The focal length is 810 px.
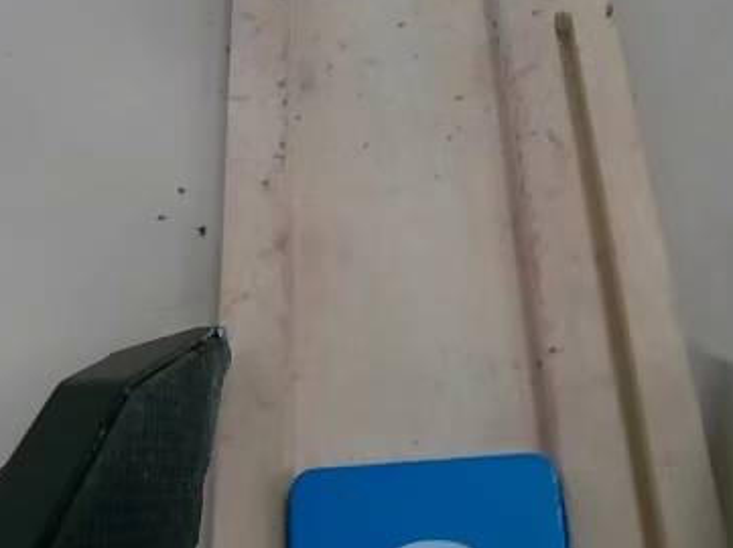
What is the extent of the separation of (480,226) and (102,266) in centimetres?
5.5

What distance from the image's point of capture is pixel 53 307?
4.61 inches

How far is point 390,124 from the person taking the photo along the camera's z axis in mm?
126

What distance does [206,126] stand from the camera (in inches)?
5.06

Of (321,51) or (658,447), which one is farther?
(321,51)

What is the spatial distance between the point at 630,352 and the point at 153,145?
7.9 centimetres

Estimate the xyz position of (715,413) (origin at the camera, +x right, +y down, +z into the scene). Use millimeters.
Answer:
(47, 19, 102)

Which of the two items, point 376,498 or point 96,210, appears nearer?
point 376,498

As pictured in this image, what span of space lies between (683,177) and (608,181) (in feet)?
0.041

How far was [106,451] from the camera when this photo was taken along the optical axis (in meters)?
0.070

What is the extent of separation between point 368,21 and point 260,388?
0.219 feet

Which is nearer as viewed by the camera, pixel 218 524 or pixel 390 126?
pixel 218 524

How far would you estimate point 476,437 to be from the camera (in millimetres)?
103

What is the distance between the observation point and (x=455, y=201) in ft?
0.390

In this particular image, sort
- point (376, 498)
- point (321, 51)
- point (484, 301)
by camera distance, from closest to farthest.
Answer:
point (376, 498)
point (484, 301)
point (321, 51)

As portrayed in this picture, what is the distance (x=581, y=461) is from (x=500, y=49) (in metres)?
0.068

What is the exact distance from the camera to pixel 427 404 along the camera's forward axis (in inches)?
4.17

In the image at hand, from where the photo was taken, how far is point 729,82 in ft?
0.408

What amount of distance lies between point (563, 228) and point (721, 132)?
1.21 inches

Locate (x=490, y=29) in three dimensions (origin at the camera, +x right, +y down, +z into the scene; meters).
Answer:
(0.021, -0.041, 0.133)

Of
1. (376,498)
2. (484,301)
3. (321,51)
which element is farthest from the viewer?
(321,51)

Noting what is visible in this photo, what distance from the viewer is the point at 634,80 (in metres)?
0.128

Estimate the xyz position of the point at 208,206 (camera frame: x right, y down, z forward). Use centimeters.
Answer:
(-2.3, -1.0, 12.2)
